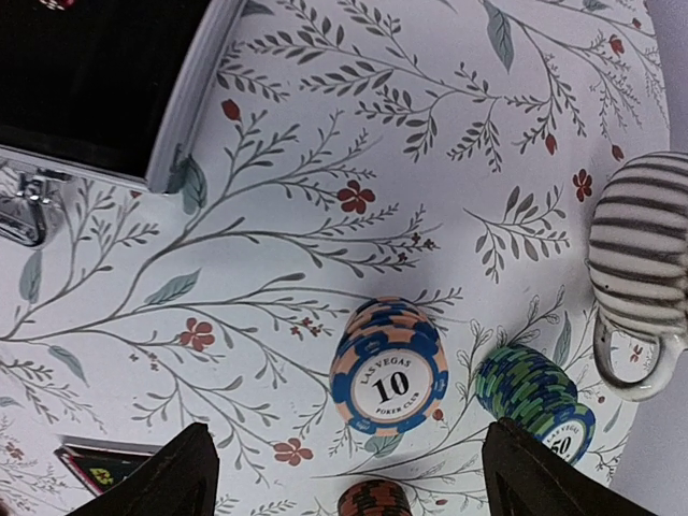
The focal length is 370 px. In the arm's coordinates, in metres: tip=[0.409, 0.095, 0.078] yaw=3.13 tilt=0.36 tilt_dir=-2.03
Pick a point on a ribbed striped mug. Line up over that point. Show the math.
Ribbed striped mug: pixel (639, 247)
Where the gripper would land: (340, 410)
Offset right in the image ≈ 0.130 m
Offset up in the image ≈ 0.049 m
Image right, in the arm's axes = (cos(yaw), sin(yaw)) = (cos(3.13), sin(3.13)) = (-1.000, 0.012)
Image up, in the arm's axes = (-sin(yaw), cos(yaw)) = (-0.012, -1.000)
Move = offset right · image right + offset up · image up = 0.130 · (-1.000, 0.012) + 0.049 · (-0.012, -1.000) = (-0.131, -0.047) m
Goal = tip + move = (0.409, 0.095) + (-0.131, -0.047) = (0.278, 0.048) m
Length of the move = √((-0.131)² + (-0.047)²) = 0.139 m
Lined up before moving (within 0.02 m)? 0.139 ≥ 0.02, so no
